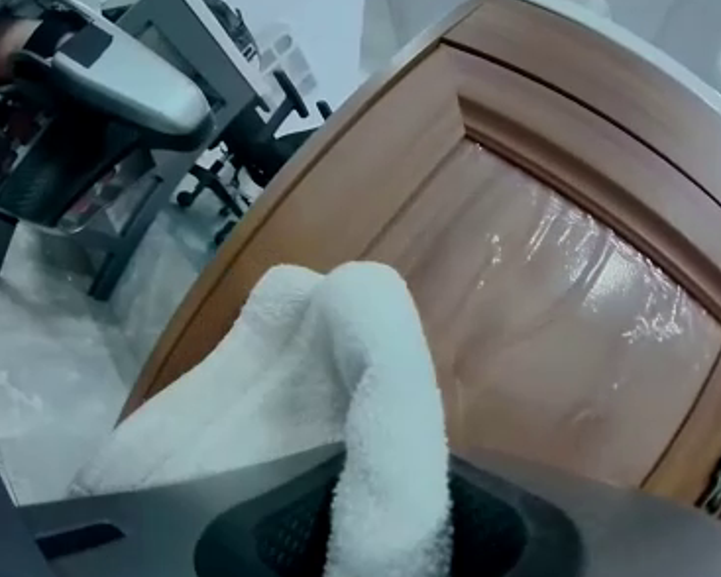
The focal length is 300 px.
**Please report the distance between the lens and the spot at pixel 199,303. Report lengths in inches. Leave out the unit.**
5.8

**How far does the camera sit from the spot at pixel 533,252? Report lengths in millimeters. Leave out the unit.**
115

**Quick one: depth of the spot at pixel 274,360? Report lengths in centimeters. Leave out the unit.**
11.4

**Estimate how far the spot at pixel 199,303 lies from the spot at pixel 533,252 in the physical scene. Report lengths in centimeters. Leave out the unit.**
16.5

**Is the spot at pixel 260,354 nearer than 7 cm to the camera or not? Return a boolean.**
False

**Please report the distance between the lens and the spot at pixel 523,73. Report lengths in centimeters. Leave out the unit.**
12.2

